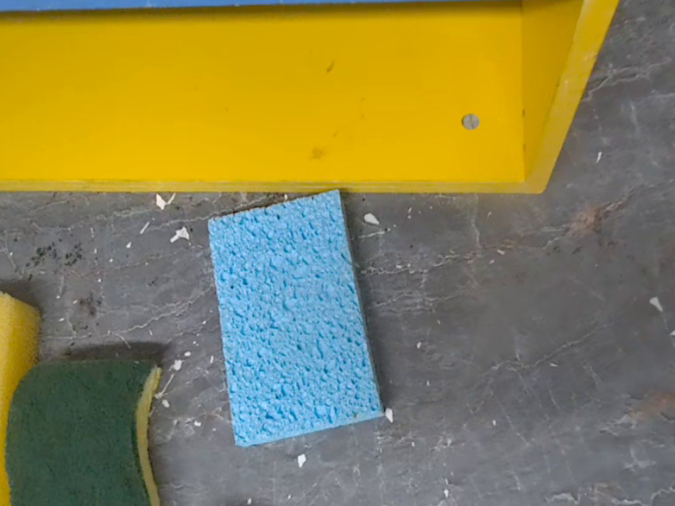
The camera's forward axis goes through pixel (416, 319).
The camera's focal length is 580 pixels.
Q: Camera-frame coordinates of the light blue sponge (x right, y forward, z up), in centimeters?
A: (-4.9, 30.6, 0.5)
